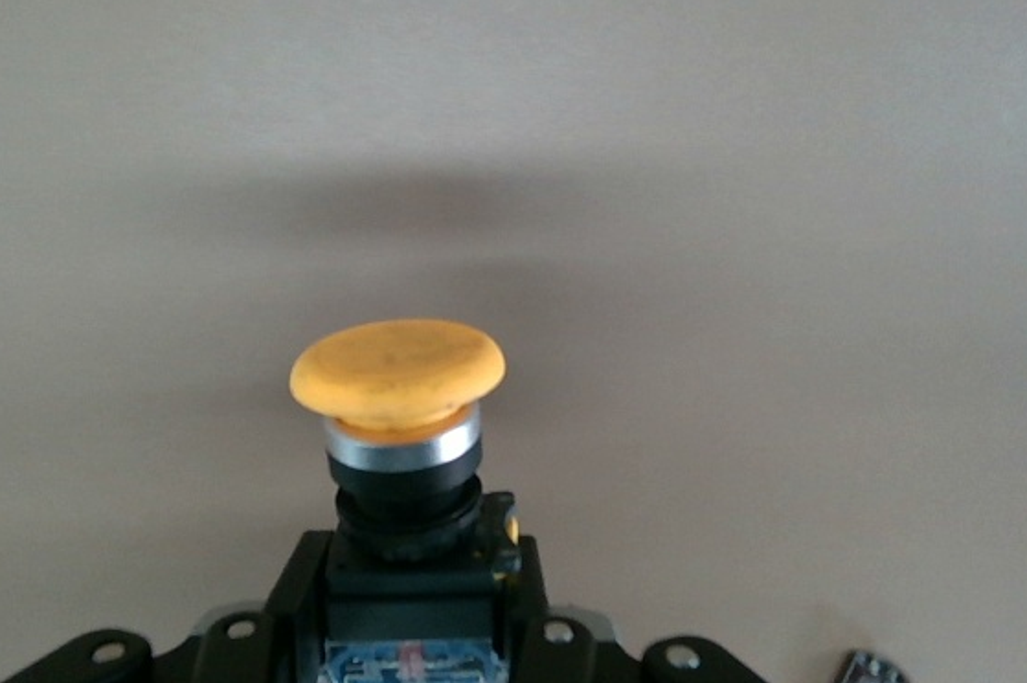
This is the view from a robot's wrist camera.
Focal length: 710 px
Query: How far is the orange-yellow cap from me, looking through this camera?
A: 12.8 centimeters
B: 9.1 centimeters
Result: A
Query: Would the orange-yellow cap make it through a 7.2 centimeters-wide passage?
A: No
B: Yes
Result: B
